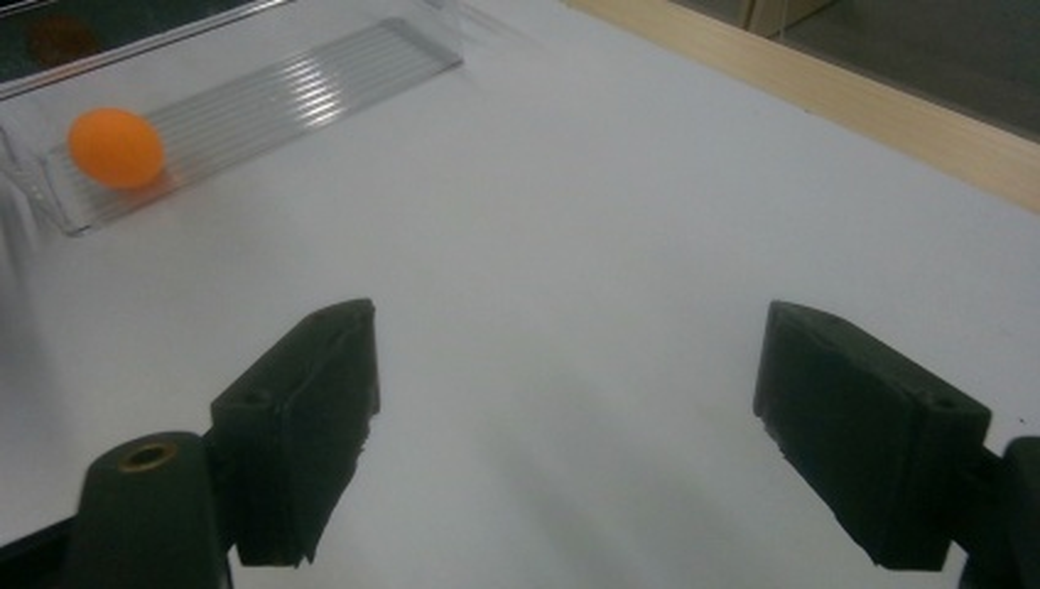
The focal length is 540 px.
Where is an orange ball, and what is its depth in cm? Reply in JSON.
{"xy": [116, 153], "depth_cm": 27.0}
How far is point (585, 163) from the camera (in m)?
0.290
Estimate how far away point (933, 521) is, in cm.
6.8
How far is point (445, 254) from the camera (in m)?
0.253
